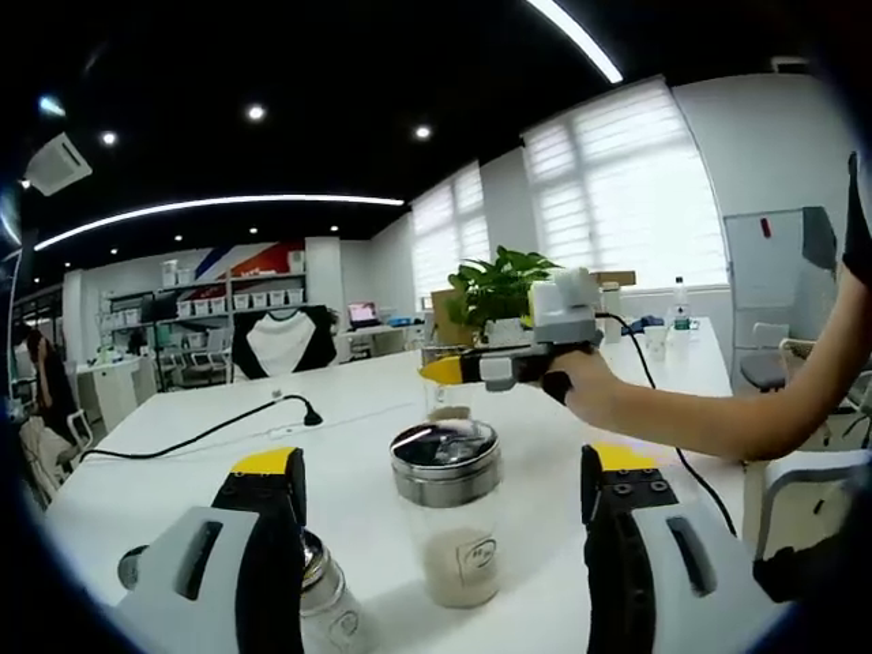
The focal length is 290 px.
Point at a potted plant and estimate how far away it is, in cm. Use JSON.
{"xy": [492, 303], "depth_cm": 88.6}
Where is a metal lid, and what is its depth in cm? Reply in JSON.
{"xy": [446, 462], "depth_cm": 11.0}
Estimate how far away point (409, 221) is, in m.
4.408
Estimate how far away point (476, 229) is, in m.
3.274
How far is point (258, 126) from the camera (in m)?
1.908
